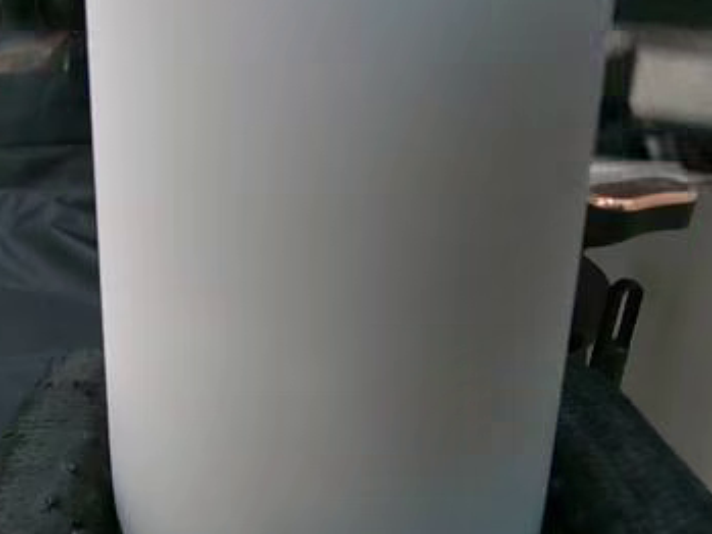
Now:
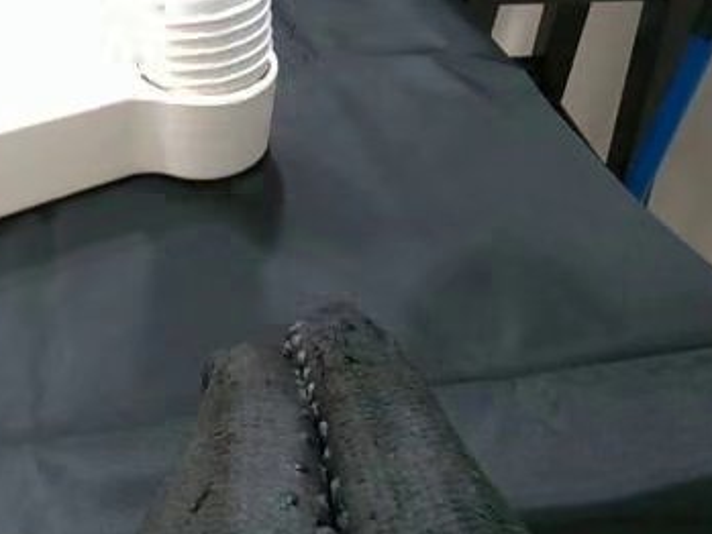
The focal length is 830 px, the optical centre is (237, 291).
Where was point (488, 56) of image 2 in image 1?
hidden
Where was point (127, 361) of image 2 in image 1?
out of view
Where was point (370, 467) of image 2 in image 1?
on the gripper
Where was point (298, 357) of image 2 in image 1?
on the gripper
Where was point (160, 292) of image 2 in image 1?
out of view
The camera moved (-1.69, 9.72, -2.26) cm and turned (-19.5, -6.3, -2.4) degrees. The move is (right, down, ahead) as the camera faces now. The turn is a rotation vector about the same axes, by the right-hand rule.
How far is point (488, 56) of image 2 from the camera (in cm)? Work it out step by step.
In image 1: hidden, so can't triangulate
Depth ≈ 41.4 cm
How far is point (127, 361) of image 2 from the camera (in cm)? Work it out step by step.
In image 1: out of view, so can't triangulate
Depth ≈ 26.3 cm
